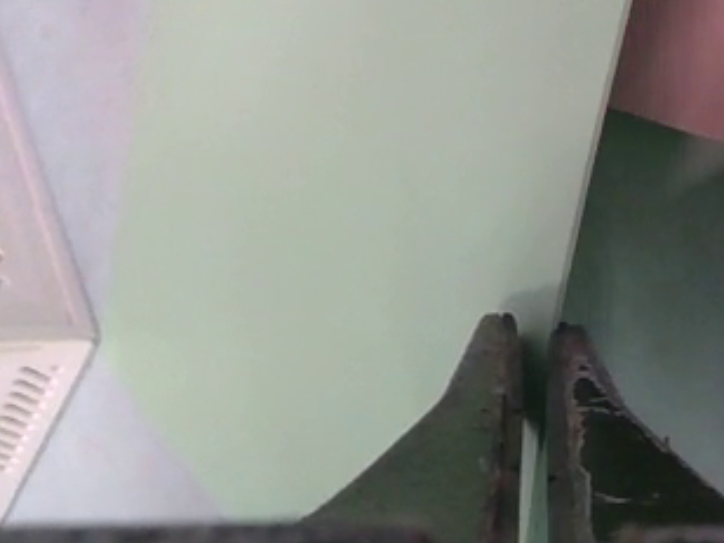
Point 17,3 has a depth from the camera of 41 centimeters.
Point 471,433 sits 10 centimeters from the camera.
Of the two, point 269,123 and point 701,149, the farther is point 269,123.
In this image, the depth of point 478,499 is roughly 9 centimeters.
Depth-wise, of point 501,191 and point 175,85, the nearer is point 501,191.
